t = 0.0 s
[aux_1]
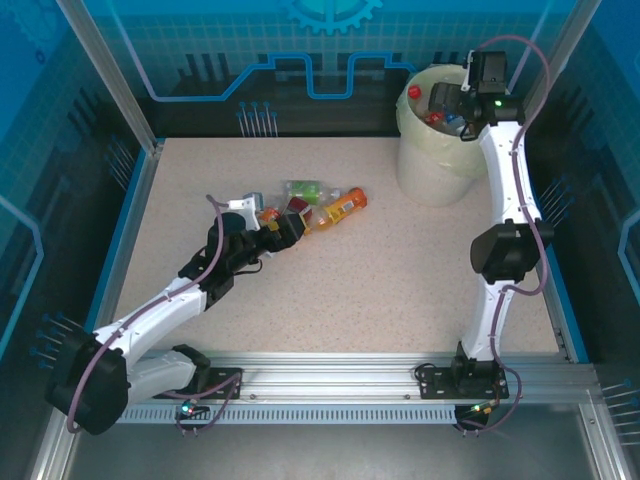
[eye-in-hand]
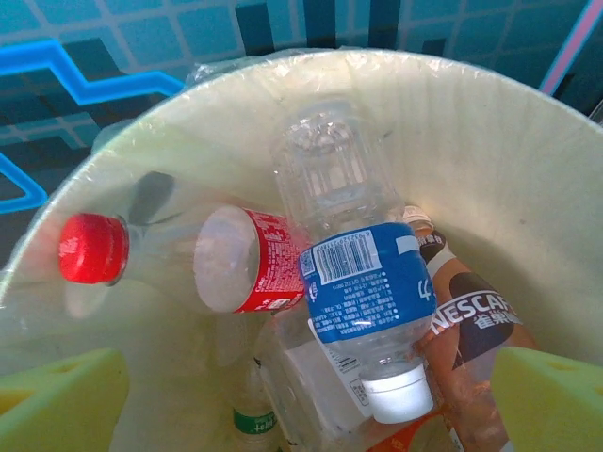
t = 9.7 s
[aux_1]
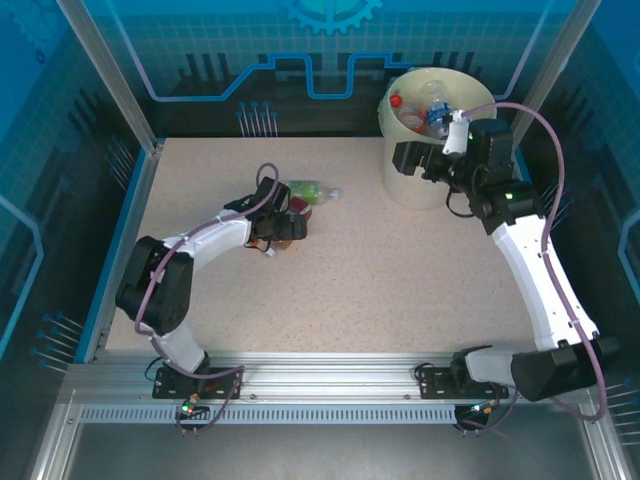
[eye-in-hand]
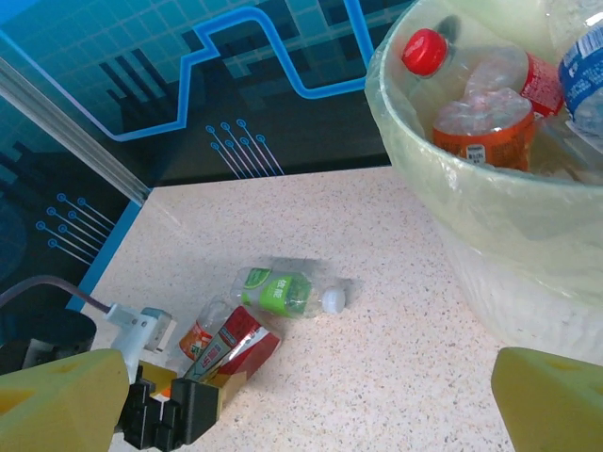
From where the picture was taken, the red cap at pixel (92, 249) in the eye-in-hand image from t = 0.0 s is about 15 cm away.
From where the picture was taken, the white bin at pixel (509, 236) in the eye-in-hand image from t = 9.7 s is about 18 cm away.
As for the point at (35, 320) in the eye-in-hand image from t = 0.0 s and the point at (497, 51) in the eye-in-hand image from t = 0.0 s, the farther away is the point at (497, 51) in the eye-in-hand image from t = 0.0 s.
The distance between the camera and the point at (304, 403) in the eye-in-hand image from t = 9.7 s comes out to 45 cm.
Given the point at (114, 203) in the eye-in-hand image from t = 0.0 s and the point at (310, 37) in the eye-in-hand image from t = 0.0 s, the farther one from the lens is the point at (310, 37) in the eye-in-hand image from t = 0.0 s.
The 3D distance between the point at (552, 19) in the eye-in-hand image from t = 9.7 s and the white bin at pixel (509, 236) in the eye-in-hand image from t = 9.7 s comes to 22 cm.
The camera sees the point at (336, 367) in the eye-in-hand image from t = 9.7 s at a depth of 45 cm.
